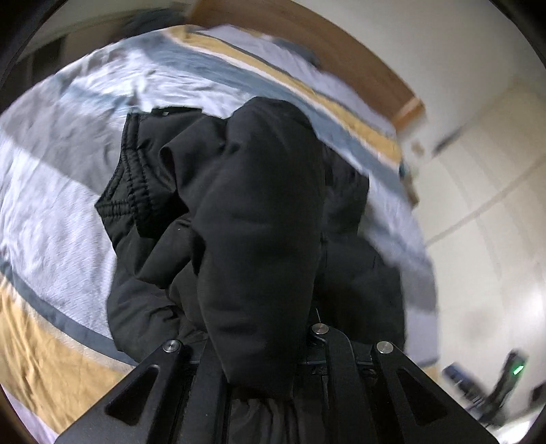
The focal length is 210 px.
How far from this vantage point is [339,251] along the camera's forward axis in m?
0.389

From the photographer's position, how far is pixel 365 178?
1.624 feet

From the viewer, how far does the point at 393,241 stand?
0.625 metres

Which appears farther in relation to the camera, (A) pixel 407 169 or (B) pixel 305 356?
(A) pixel 407 169

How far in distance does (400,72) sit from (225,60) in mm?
1237

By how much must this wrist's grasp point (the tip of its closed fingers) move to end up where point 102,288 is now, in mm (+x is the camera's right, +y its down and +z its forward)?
(-219, 35, 57)

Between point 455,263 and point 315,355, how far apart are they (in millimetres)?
1612

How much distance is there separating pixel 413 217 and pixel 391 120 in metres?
0.937

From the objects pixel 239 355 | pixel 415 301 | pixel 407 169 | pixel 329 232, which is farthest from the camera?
pixel 407 169

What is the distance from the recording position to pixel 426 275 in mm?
695

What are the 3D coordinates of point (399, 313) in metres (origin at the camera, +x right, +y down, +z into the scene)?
(0.242, 0.161, 0.349)

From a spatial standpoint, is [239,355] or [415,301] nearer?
[239,355]

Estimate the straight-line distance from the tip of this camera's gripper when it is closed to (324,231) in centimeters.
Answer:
29.9

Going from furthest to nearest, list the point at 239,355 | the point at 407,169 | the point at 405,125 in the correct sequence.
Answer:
the point at 407,169 → the point at 405,125 → the point at 239,355

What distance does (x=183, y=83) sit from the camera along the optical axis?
0.470 meters

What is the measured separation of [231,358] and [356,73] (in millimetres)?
1654

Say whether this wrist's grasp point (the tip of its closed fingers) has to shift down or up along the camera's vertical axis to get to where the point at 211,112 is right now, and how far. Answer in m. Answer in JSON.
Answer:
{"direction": "up", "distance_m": 0.347}

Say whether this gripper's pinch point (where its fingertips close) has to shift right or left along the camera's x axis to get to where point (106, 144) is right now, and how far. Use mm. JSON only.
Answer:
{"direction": "left", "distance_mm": 314}

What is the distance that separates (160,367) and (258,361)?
0.034 metres

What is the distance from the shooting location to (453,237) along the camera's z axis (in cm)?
116.2

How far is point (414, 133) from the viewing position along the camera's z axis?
55.44 inches

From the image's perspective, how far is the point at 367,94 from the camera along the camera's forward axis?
1198 millimetres

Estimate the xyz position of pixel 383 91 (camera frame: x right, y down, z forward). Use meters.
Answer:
(0.783, -1.043, 1.151)

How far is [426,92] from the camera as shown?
3.467 feet

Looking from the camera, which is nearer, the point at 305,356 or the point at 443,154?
the point at 305,356

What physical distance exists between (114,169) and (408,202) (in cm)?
121.5

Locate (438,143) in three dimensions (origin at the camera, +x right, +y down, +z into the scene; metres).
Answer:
(1.498, -0.833, 1.400)
